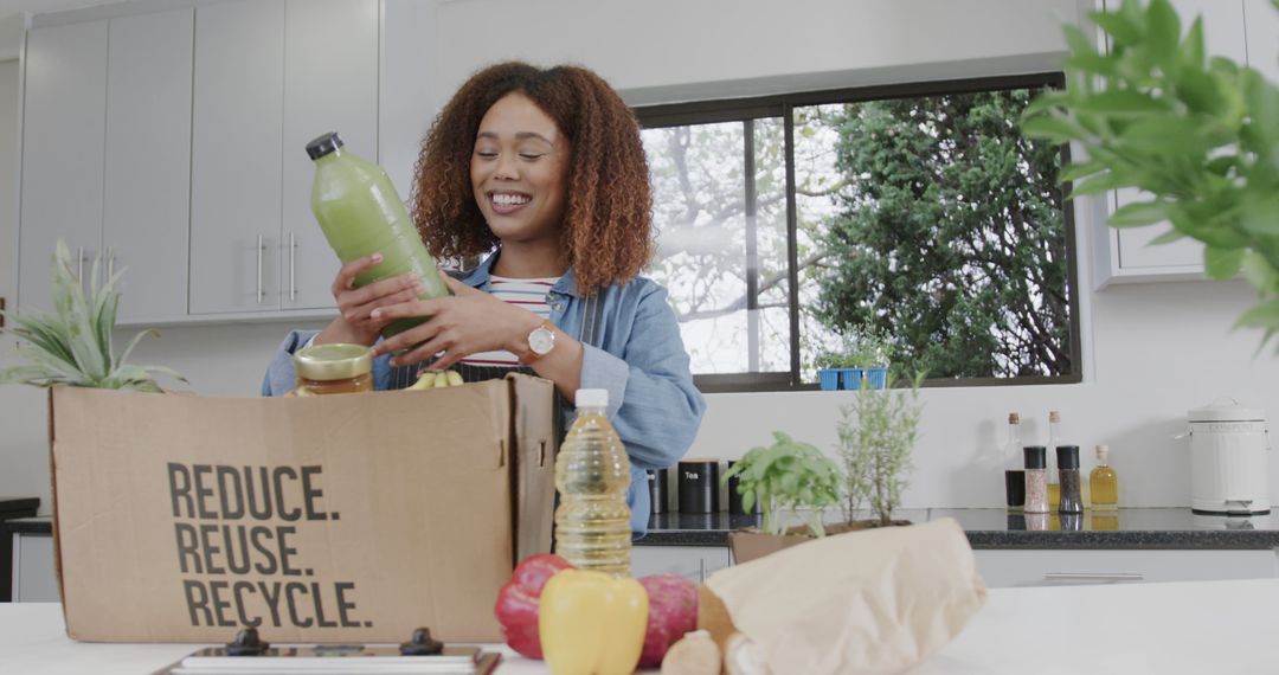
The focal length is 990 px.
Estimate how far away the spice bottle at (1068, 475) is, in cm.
270.3
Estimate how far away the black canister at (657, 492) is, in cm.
292.4
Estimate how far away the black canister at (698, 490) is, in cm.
292.2
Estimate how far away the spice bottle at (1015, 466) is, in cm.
282.8
